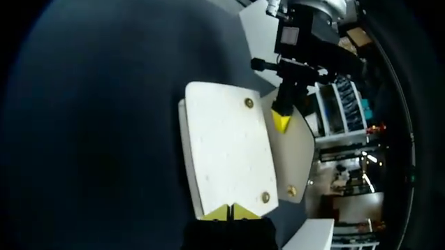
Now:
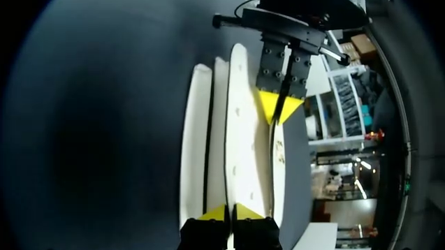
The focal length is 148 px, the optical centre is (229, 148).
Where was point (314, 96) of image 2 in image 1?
[314, 94]
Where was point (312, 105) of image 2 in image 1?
[312, 103]
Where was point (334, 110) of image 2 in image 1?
[336, 106]
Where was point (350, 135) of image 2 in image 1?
[351, 130]
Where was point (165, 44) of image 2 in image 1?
[150, 85]
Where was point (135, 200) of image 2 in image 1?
[138, 197]
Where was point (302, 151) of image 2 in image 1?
hidden
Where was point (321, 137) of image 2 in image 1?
[323, 134]
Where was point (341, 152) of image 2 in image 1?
[346, 147]
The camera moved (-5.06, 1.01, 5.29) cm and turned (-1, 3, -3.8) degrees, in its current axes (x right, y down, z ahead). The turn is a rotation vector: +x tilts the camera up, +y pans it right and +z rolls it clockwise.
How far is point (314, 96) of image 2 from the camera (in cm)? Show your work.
In image 1: (314, 94)
Lens distortion: too large to triangulate
Estimated depth ~ 232.1 cm
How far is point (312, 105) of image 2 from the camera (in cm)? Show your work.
In image 1: (312, 103)
Lens distortion: too large to triangulate
Estimated depth ~ 234.9 cm
